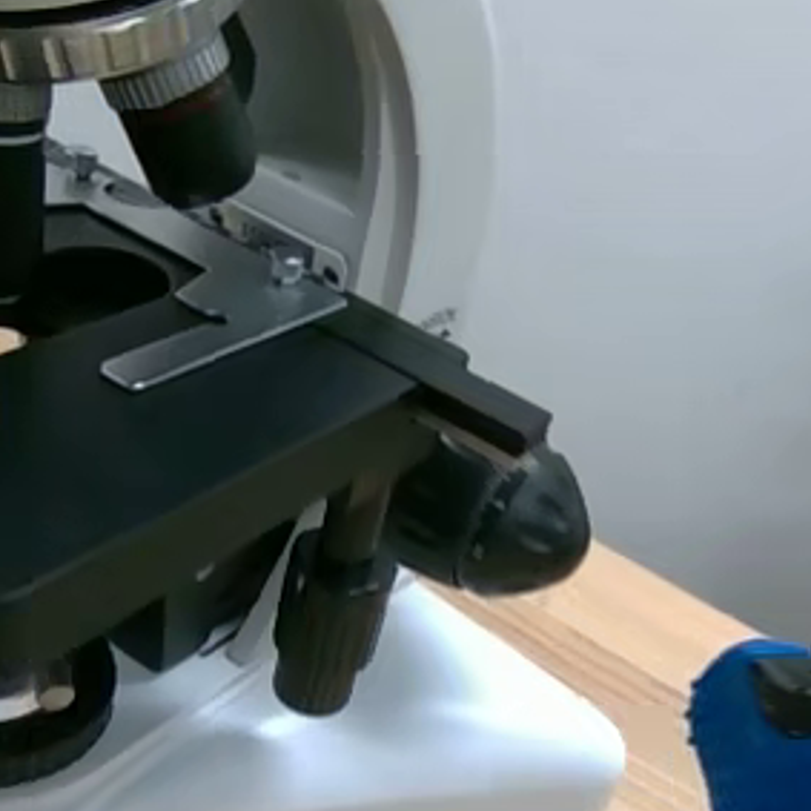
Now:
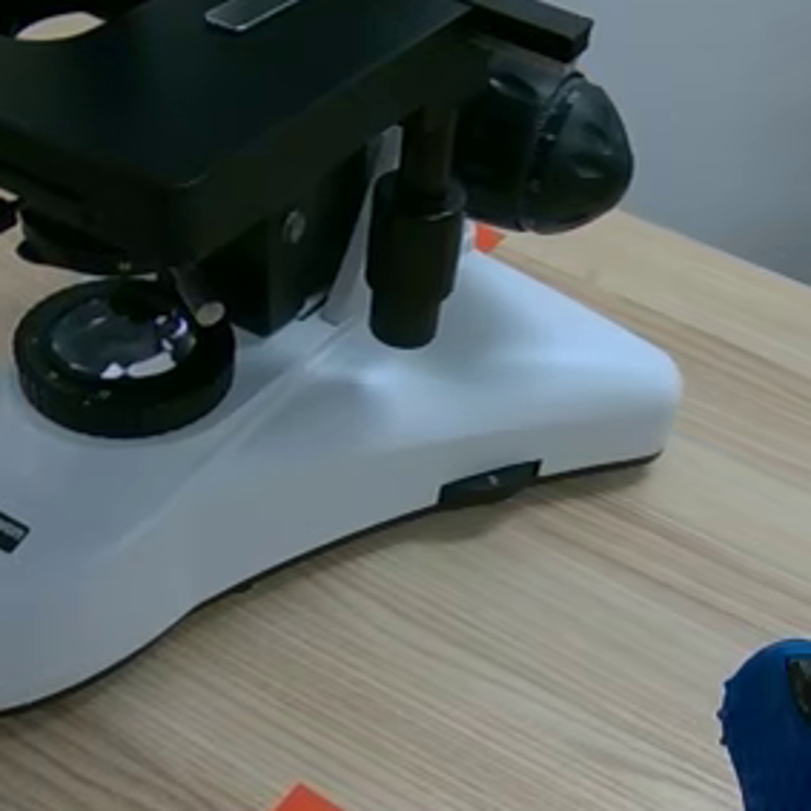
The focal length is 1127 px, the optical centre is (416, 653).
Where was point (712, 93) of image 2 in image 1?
[686, 400]
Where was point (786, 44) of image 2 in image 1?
[759, 367]
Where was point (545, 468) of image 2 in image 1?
out of view
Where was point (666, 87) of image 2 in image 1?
[643, 389]
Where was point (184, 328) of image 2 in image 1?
[58, 665]
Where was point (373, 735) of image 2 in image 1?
out of view
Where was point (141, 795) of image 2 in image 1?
out of view
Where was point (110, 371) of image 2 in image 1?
out of view
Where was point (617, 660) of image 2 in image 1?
out of view
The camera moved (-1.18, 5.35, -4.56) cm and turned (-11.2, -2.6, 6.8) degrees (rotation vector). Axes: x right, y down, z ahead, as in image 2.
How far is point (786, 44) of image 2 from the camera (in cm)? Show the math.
Match in image 1: (759, 367)
Lens distortion: too large to triangulate
Depth by eye ≈ 128.1 cm
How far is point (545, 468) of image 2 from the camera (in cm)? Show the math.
Match in image 1: out of view, so can't triangulate
Depth by eye ≈ 42.2 cm
